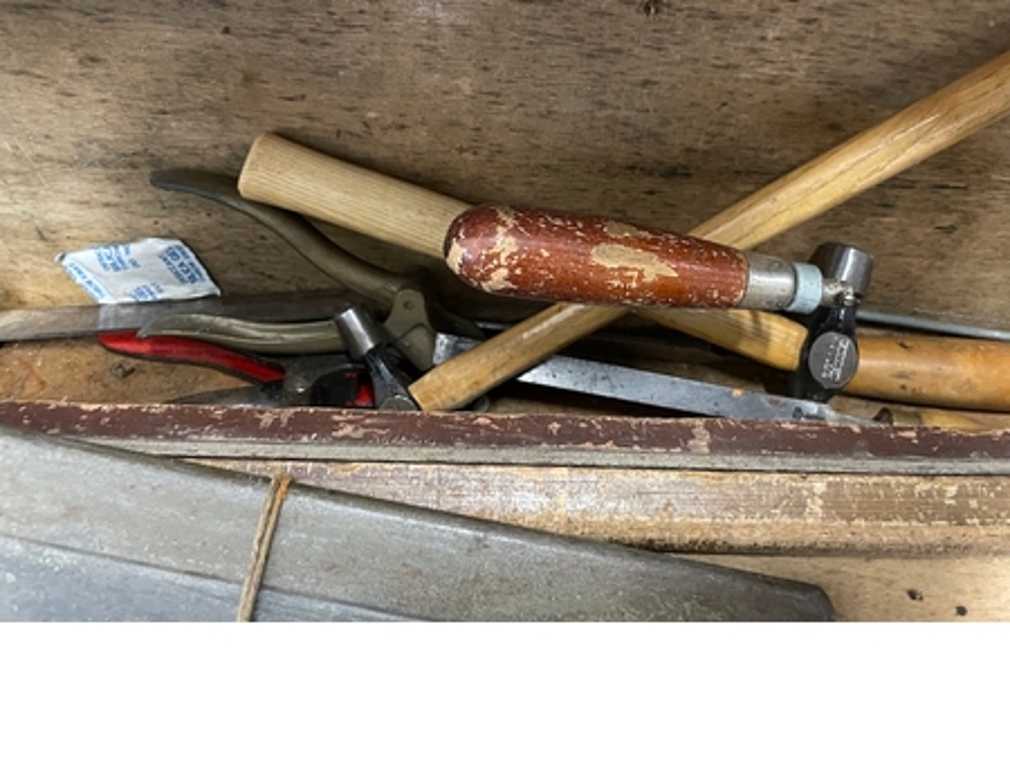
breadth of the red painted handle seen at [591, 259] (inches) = 1.1
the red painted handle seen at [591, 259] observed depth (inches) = 15.1
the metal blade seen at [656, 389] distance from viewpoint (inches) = 17.9
